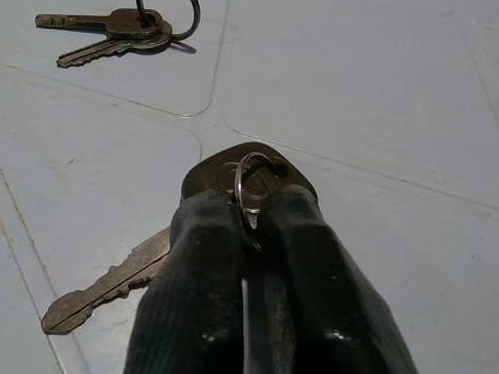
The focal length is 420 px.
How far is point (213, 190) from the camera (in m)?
0.114
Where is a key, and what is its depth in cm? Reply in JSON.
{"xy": [111, 46], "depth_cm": 16.1}
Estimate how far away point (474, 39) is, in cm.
20.0
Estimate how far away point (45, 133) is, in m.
0.134
